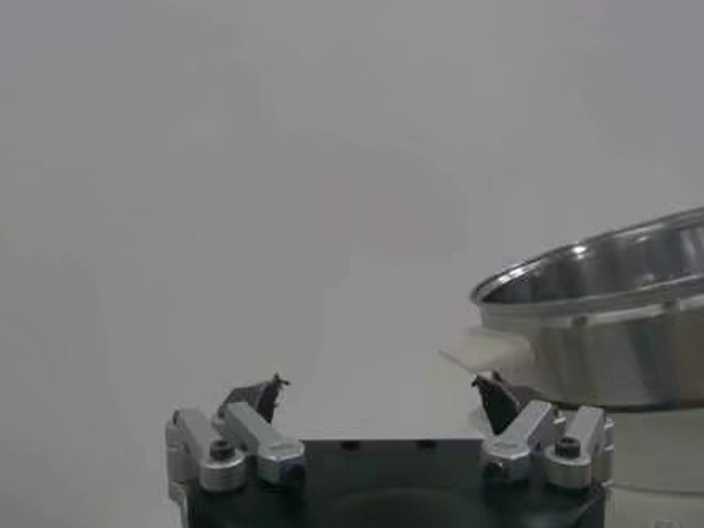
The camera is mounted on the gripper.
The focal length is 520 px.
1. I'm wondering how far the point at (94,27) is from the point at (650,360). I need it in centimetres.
64.1
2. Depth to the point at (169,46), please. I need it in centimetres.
61.0
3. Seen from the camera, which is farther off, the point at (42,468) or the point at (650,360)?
point at (42,468)
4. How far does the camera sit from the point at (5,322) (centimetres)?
60.4
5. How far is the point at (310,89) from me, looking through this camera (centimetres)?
64.2
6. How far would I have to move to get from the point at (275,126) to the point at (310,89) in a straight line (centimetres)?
6.3
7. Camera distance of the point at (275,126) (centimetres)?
63.9
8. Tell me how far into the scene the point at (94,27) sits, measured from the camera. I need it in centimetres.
59.5
